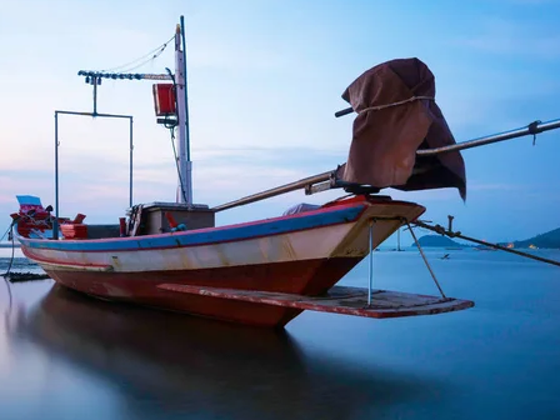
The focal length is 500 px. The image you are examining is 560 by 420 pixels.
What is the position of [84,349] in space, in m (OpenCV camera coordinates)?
(-3.29, 2.35, 8.54)

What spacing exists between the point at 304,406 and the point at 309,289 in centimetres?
231

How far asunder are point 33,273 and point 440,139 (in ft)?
81.5

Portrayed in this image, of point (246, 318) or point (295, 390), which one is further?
point (246, 318)

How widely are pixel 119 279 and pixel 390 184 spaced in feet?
23.5

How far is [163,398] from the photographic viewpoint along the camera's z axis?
229 inches

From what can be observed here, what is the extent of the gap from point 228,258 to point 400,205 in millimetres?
3034

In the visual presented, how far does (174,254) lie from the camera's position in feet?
30.4

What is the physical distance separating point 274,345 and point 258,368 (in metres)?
1.45

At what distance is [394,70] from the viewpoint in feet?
21.5

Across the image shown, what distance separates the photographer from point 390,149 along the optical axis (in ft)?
21.3

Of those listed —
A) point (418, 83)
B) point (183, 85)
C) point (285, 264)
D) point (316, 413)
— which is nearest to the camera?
point (316, 413)

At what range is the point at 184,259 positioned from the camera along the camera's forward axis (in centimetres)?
908

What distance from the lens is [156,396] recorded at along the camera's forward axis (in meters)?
5.88

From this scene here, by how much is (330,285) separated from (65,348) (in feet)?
15.5

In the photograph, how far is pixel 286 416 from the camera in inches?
205

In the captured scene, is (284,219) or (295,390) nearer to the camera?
(295,390)

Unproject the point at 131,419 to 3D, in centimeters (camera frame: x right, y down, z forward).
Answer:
(-152, 216, 520)

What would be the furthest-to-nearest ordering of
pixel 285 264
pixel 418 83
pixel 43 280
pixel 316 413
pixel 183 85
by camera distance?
1. pixel 43 280
2. pixel 183 85
3. pixel 285 264
4. pixel 418 83
5. pixel 316 413

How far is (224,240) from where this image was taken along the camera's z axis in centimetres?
822

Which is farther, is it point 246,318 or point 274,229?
point 246,318

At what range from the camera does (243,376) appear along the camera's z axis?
664 centimetres

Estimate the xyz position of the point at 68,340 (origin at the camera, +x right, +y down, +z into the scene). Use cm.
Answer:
(-391, 242, 937)
